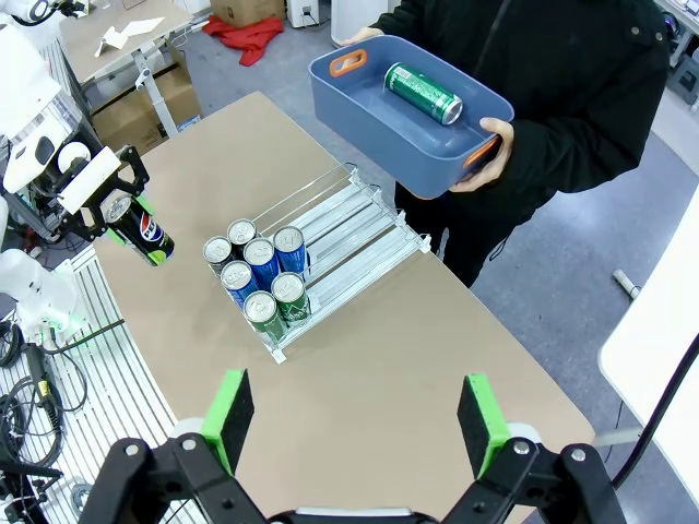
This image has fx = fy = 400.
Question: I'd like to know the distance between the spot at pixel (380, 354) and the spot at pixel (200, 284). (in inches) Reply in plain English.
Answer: Approximately 15.2 inches.

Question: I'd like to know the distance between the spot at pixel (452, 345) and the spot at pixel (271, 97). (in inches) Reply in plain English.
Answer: Approximately 82.1 inches.

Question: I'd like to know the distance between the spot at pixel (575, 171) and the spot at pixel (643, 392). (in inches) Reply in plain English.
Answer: Approximately 19.9 inches.

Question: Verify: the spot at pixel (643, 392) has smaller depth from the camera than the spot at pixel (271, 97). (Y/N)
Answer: Y

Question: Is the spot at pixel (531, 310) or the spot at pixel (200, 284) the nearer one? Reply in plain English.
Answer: Looks like the spot at pixel (200, 284).

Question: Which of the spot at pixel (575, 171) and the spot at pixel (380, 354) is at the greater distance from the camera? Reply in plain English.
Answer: the spot at pixel (380, 354)

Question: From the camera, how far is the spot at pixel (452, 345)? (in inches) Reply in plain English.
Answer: Its depth is about 27.8 inches.

